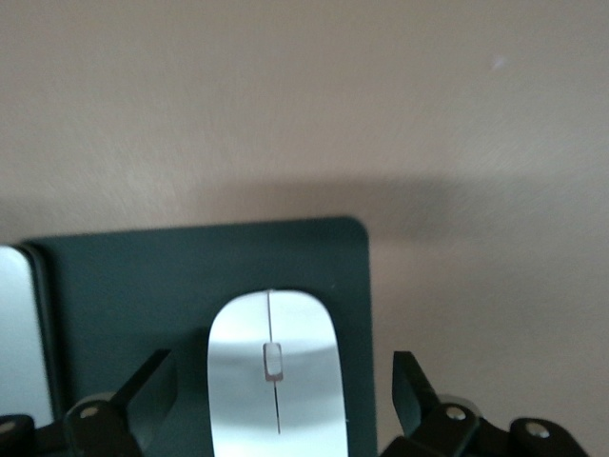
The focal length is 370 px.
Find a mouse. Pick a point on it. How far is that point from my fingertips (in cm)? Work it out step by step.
Where the fingertips would meet: at (284, 372), depth ~ 16.4 cm
Mouse: at (273, 359), depth ~ 16.6 cm
Forward = object depth - fingertip depth = 16.6 - 16.4 = 0.2 cm
Right of the fingertips ~ -0.5 cm
Down from the fingertips ~ -0.5 cm
Total distance = sqrt(forward**2 + right**2 + down**2) = sqrt(0.2**2 + (-0.5)**2 + (-0.5)**2) = 0.7 cm
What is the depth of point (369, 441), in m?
0.187
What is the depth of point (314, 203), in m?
0.174
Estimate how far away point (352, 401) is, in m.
0.184
